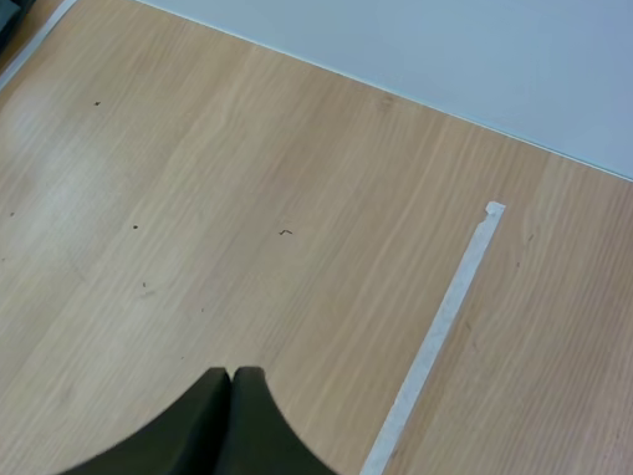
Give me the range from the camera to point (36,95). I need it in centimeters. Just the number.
43.2
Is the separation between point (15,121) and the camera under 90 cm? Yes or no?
Yes
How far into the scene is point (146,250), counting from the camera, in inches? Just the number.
14.3
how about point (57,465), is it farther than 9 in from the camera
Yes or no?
Yes
